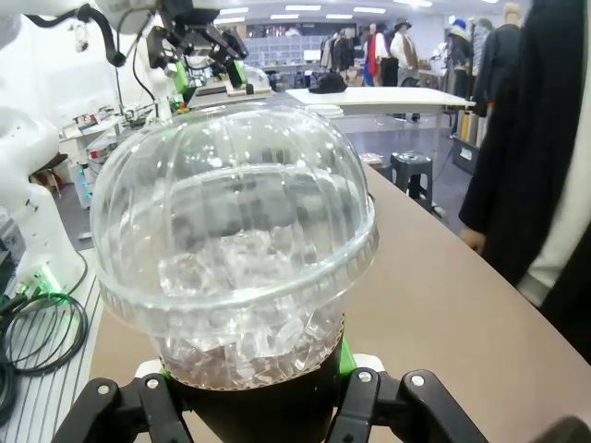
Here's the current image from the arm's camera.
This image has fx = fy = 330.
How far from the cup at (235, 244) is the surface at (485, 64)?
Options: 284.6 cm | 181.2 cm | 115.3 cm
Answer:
284.6 cm
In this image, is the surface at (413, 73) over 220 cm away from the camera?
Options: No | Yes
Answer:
Yes
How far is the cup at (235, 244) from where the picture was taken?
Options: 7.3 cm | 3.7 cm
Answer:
7.3 cm
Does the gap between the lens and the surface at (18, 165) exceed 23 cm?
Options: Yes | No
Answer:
Yes
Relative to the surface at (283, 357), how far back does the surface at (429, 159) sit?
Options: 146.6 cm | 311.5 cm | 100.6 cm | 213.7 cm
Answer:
213.7 cm
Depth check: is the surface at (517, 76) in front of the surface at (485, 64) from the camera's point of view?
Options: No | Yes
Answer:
Yes
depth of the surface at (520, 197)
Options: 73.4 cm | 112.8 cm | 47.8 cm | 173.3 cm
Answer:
47.8 cm
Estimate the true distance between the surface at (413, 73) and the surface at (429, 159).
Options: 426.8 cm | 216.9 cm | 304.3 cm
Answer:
304.3 cm
